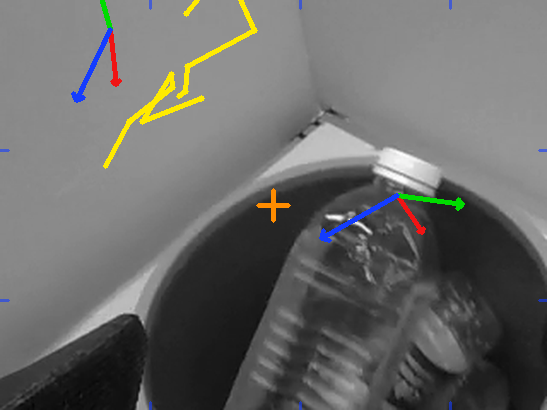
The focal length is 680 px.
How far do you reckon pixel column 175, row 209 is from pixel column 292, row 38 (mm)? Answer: 258 mm.
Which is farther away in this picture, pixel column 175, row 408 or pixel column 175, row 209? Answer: Pixel column 175, row 209.
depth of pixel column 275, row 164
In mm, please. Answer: 877 mm.
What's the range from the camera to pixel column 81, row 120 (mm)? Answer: 696 mm.
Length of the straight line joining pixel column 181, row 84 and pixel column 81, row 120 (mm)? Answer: 123 mm.
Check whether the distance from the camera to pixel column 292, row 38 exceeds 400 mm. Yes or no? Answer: Yes.
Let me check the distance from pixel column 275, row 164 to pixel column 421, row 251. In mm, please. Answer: 516 mm.
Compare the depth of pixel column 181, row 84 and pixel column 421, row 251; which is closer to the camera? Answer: Pixel column 421, row 251.
